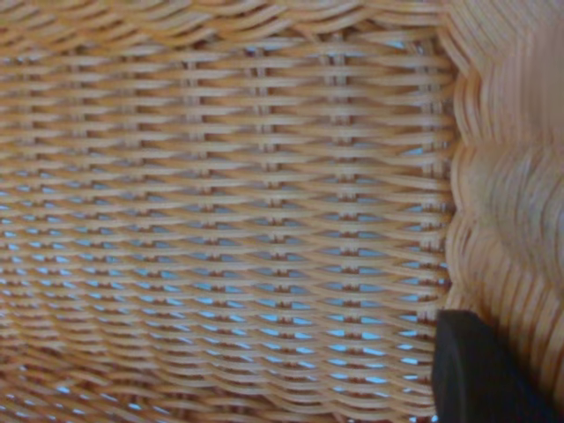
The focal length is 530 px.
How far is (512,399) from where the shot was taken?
0.290 feet

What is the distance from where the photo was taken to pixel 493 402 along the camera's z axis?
0.088 meters

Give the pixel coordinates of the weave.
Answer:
(229, 203)

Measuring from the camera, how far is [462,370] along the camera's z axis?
99 mm

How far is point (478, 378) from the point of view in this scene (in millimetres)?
95
